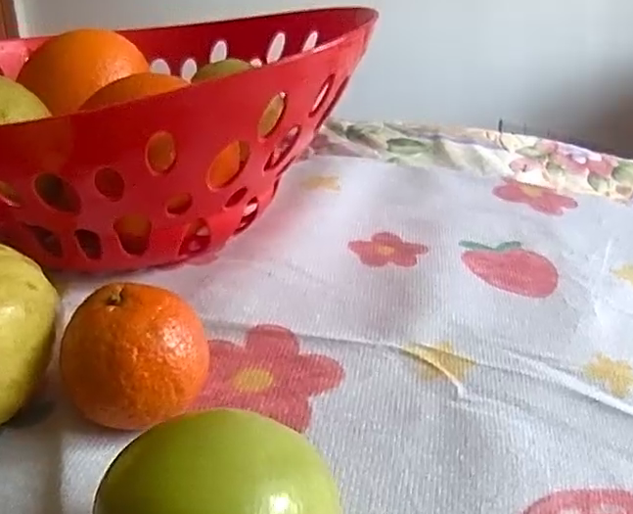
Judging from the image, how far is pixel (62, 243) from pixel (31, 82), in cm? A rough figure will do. That's roughly 11 cm.
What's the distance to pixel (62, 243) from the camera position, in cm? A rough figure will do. It's about 23 cm away.
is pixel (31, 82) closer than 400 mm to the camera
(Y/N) Y
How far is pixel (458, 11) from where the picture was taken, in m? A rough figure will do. Roughly 1.87 m from the viewpoint.
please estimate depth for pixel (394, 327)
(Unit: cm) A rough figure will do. The depth is 23 cm.
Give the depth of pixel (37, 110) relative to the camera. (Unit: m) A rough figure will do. Estimated at 0.25 m.
